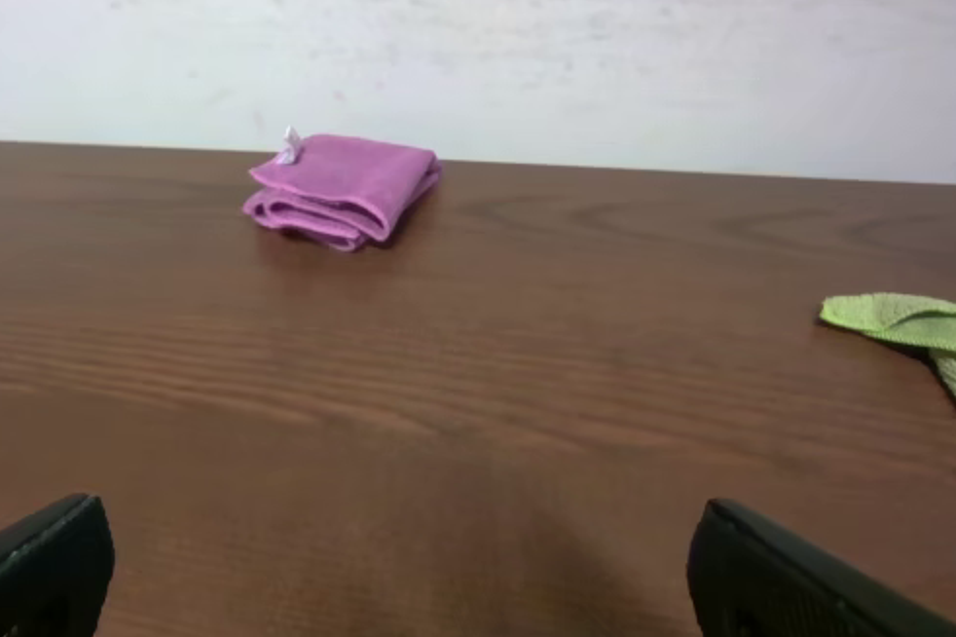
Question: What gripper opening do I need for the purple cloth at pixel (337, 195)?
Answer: 11.6 centimetres or so.

